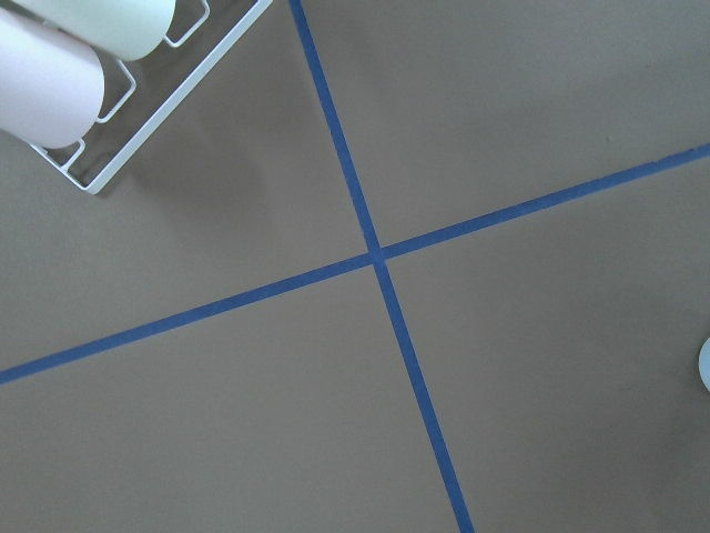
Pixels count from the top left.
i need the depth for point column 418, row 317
15.8 in.
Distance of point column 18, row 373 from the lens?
16.1 in.
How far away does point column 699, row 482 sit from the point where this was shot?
14.9 in.
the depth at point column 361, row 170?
16.4 in.
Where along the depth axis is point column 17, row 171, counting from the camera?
16.9 in.
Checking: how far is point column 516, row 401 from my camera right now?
15.4 in.
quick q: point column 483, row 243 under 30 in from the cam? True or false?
True.
